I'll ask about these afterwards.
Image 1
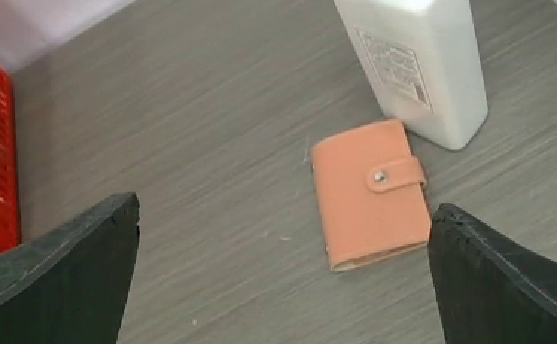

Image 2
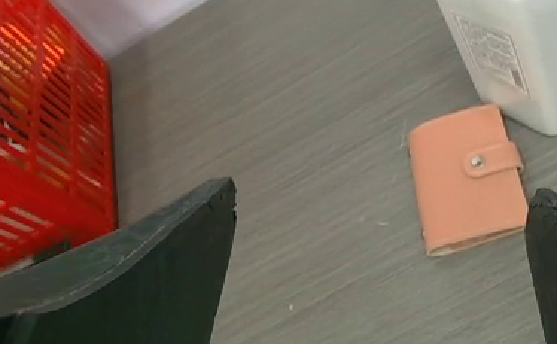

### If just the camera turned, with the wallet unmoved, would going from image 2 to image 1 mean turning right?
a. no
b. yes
b

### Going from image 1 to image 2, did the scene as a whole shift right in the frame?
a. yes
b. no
a

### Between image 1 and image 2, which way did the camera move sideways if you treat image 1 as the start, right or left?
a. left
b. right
a

